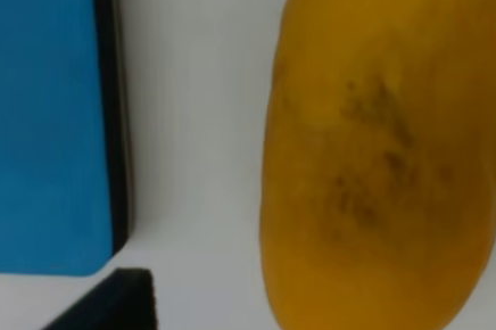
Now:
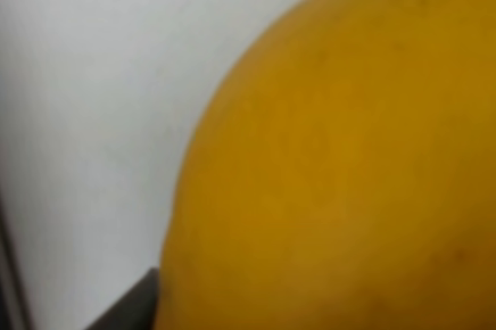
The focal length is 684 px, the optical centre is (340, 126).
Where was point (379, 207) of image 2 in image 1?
[363, 5]
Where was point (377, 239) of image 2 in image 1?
[361, 20]
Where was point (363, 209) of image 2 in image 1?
[355, 6]
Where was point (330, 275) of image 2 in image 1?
[338, 36]
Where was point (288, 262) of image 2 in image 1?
[318, 31]
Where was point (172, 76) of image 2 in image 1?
out of view
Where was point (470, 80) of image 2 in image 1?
out of view
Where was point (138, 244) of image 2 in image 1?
[209, 92]
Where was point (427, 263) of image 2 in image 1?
[385, 33]
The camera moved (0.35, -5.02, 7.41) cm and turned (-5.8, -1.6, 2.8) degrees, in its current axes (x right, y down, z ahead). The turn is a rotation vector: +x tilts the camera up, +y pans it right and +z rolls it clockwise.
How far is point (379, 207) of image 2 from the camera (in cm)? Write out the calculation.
Same point in image 1: (363, 5)
Lens distortion: small
Without the rotation = (363, 5) rotated by (5.8, 1.6, -2.8) degrees = (375, -70)
Disparity in y = -70 - 207 = -277 px
Pixels from centre = -70 - 126 = -196 px
Depth = (focal length × move down - pixels from centre × move ahead) / disparity = (684 × (-5.02) - (-196) × 7.41) / (-277) = (-3433.68 - (-1452.36)) / (-277) = -1981.32 / (-277) = 7.2 cm
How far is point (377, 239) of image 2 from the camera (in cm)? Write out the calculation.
Same point in image 1: (361, 20)
Lens distortion: small
Without the rotation = (361, 20) rotated by (5.8, 1.6, -2.8) degrees = (374, -54)
Disparity in y = -54 - 239 = -293 px
Pixels from centre = -54 - 126 = -180 px
Depth = (focal length × move down - pixels from centre × move ahead) / disparity = (684 × (-5.02) - (-180) × 7.41) / (-293) = (-3433.68 - (-1333.8)) / (-293) = -2099.88 / (-293) = 7.2 cm
